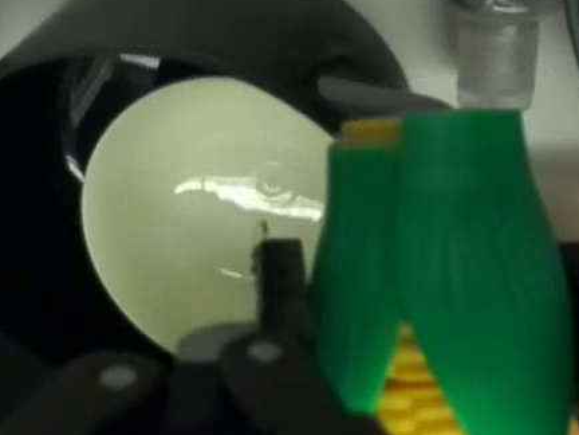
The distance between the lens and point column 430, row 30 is 26 centimetres.
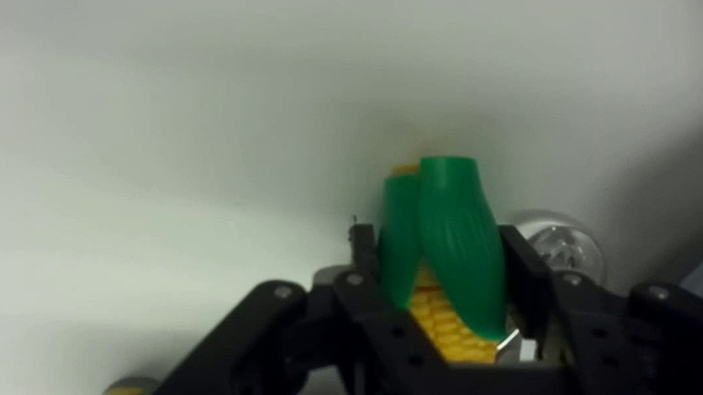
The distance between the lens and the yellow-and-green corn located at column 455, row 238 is 15 centimetres.
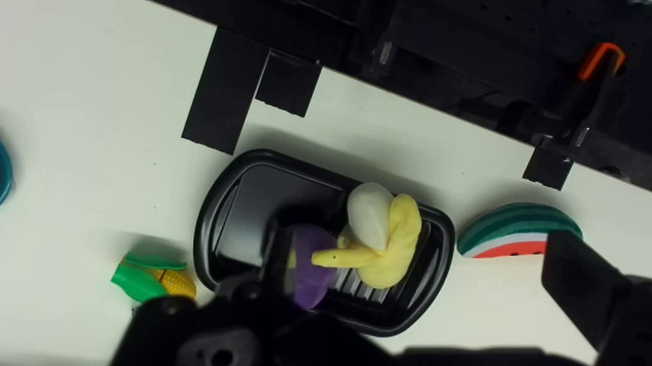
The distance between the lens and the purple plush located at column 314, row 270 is 41 centimetres.
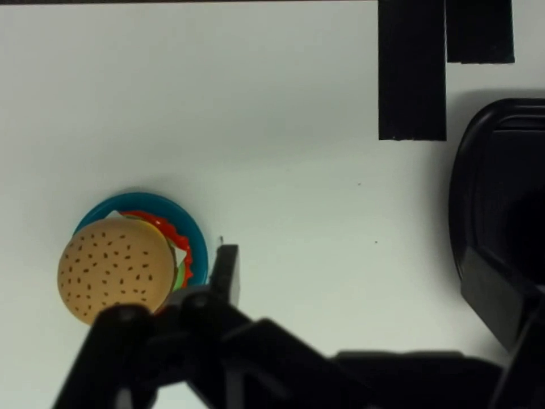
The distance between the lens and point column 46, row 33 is 31 centimetres.
